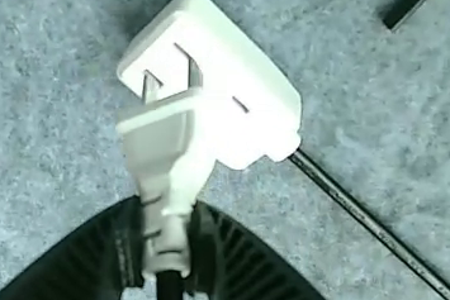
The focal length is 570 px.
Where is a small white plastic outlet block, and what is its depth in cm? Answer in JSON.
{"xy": [257, 104], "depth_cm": 15.6}
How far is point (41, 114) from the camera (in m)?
0.19
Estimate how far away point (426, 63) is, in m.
0.16
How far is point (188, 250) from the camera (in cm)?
11.1
